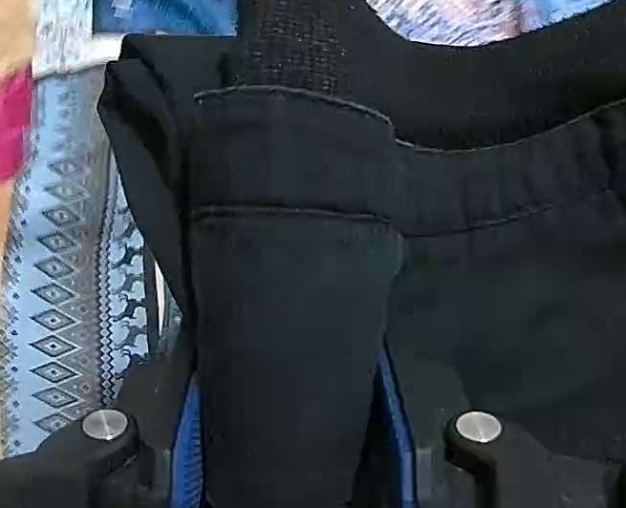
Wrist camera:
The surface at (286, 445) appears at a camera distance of 0.082 meters.
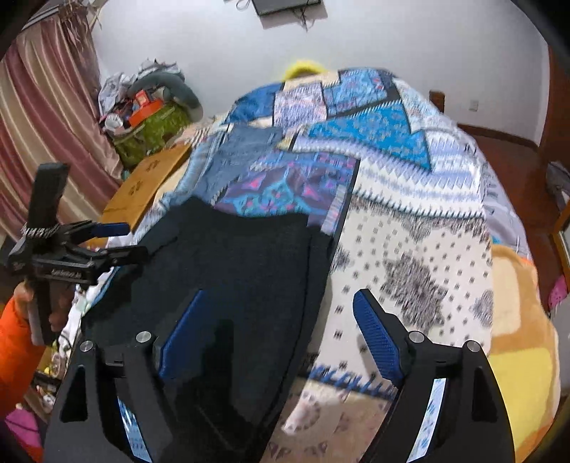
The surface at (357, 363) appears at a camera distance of 0.139 meters.
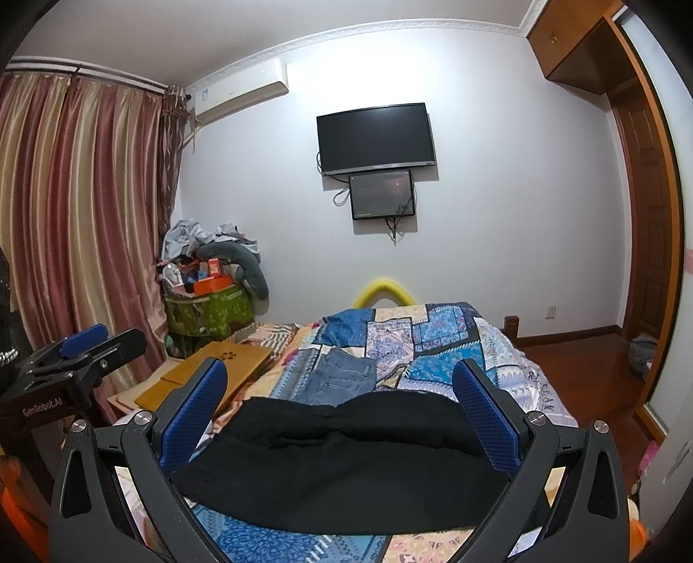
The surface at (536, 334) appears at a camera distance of 1.579 meters.
